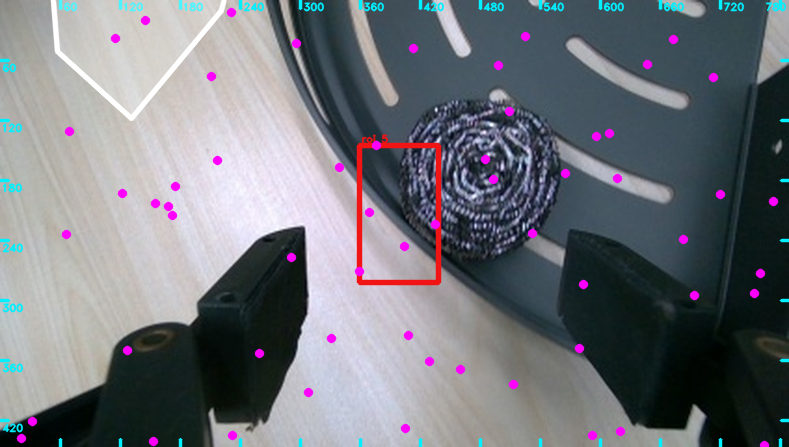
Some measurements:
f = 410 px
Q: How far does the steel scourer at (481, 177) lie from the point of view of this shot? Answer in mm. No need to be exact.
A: About 140 millimetres.
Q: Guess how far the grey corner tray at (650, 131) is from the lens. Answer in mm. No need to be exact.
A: About 169 millimetres.
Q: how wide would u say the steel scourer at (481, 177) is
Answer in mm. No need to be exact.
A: About 56 millimetres.
